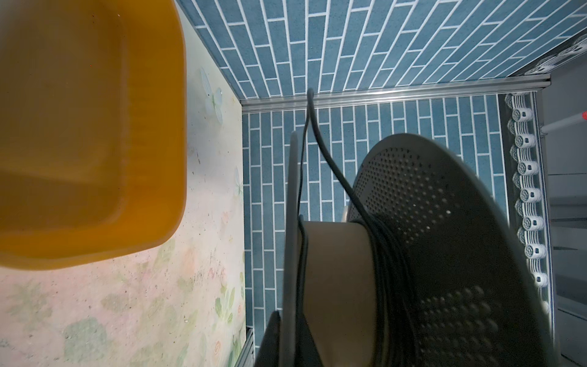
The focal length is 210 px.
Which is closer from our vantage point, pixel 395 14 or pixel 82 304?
pixel 82 304

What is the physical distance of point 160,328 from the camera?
0.276 metres

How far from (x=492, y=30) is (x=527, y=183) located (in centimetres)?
45.9

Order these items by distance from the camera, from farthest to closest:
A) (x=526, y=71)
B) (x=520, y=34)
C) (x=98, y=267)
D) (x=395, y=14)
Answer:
(x=526, y=71) → (x=520, y=34) → (x=395, y=14) → (x=98, y=267)

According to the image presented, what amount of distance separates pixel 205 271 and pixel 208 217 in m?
0.098

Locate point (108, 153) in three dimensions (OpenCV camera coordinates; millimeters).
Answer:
(-178, -45, 207)

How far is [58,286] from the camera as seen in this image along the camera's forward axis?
0.540 feet

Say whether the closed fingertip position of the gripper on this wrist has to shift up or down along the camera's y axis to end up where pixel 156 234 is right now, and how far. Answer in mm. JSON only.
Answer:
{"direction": "up", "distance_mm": 21}

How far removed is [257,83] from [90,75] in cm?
49.7

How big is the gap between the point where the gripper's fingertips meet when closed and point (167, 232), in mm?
156

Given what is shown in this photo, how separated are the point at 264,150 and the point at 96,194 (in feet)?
1.872

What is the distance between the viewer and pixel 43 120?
0.156 m

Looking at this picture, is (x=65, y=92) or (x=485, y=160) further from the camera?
(x=485, y=160)

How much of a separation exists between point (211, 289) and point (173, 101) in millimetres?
338

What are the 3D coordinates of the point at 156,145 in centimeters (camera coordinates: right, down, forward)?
(-14.4, -5.7, 22.9)

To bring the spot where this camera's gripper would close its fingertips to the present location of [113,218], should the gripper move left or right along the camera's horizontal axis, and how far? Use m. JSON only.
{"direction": "left", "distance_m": 0.170}

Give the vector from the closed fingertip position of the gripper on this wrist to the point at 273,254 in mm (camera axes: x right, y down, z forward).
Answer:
(-40, 124, 621)

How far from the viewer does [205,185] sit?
412 millimetres

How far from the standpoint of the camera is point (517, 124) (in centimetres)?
64.8

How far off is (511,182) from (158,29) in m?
0.951

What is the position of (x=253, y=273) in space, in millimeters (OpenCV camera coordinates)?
(-113, 239, 721)

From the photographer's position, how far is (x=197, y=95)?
388mm

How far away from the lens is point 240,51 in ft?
1.619

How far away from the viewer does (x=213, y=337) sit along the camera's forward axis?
0.429 m

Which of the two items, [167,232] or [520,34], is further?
[520,34]

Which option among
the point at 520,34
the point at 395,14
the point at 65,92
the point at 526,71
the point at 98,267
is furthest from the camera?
the point at 526,71

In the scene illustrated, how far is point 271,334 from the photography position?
77mm
